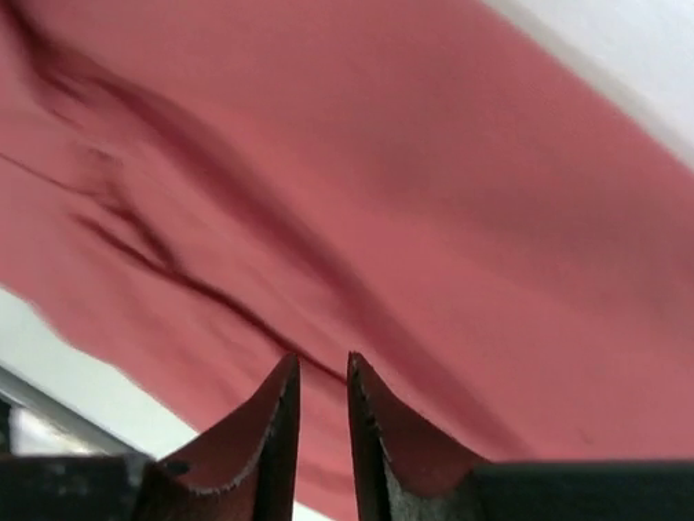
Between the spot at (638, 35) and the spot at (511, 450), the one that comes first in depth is the spot at (638, 35).
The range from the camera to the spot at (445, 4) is 152 mm.
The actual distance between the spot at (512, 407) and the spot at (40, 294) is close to 237 mm.
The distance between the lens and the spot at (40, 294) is 275 mm.
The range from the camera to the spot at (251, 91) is 180 mm.
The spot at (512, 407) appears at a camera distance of 217 mm.
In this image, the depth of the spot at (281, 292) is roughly 224 mm.
